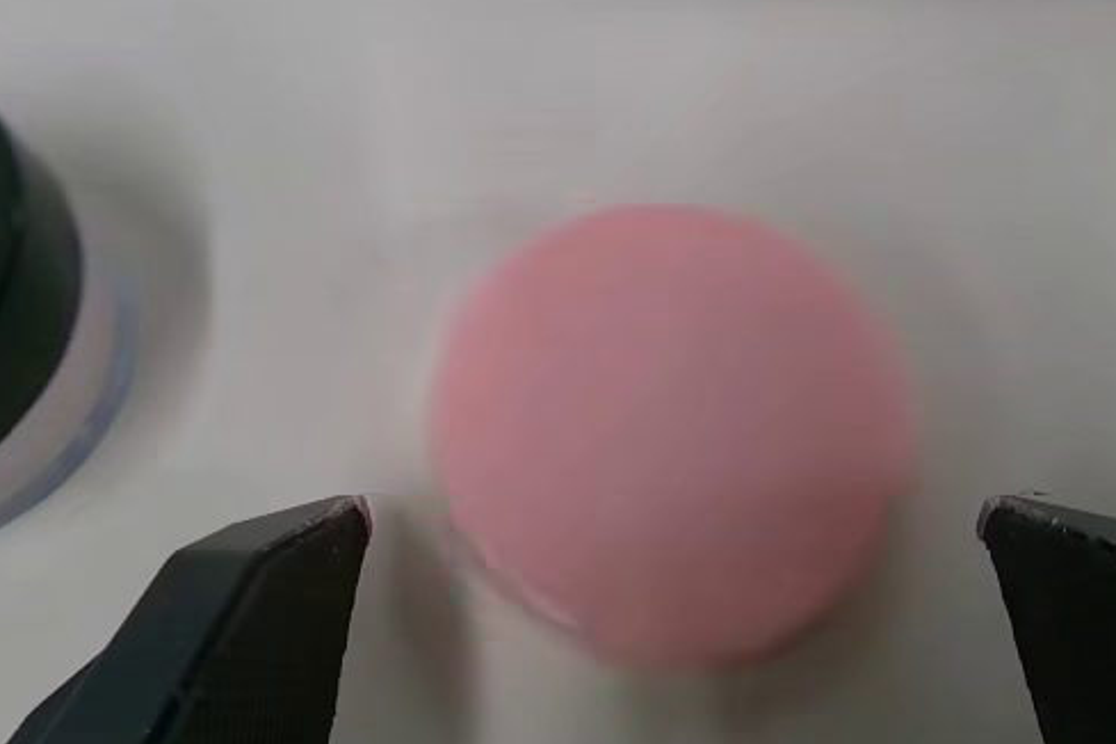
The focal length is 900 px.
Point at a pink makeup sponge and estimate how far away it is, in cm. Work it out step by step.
Pixel: (674, 425)
Endpoints: (504, 265), (835, 596)
Size in pixels = sqrt((835 - 504)^2 + (596 - 265)^2) = 468 px
True size: about 5.1 cm
Depth = focal length * true size / size in pixels = 900 * 5.1 / 468 = 9.8 cm
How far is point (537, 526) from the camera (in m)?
0.09
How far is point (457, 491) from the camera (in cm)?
9.4
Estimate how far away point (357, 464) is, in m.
0.11
